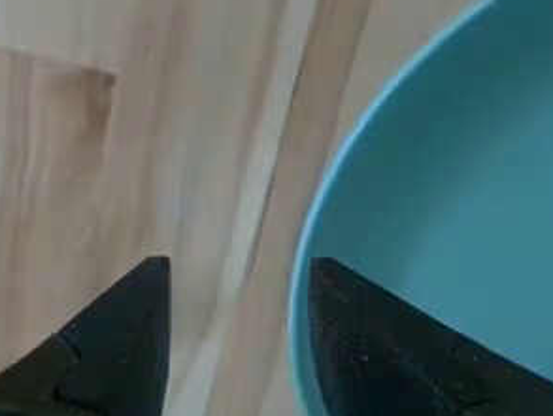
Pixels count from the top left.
Compute the depth of pixel x=172, y=165 in camera coordinates. Reply in plain English.
Answer: Somewhere near 161 millimeters.
Pixel x=193, y=358 — depth? Reply in plain English.
Answer: Around 182 millimeters.
Quick one: pixel x=102, y=65 or pixel x=178, y=303, which is farther out from the camera? Reply in plain English.
Answer: Pixel x=178, y=303 sits farther back.
Which one is less deep in the scene, pixel x=140, y=331 or pixel x=370, y=76? Reply in plain English.
Answer: Pixel x=140, y=331.
what depth is pixel x=125, y=57 at
Reply in plain English.
Answer: It's 151 millimeters away.
